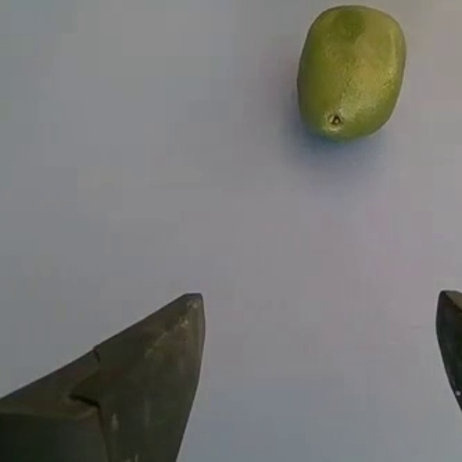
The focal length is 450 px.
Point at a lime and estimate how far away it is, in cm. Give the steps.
Pixel: (350, 70)
Edge pixels: (298, 63), (402, 84)
Size in the image = √((402 − 298)² + (84 − 63)²) = 106 px
True size ≈ 4.9 cm
Distance from the camera = focal length × true size / size in the image = 450 × 4.9 / 106 = 20.8 cm
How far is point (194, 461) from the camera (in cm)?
16.6
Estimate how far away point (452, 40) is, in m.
0.273
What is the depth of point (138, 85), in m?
0.243
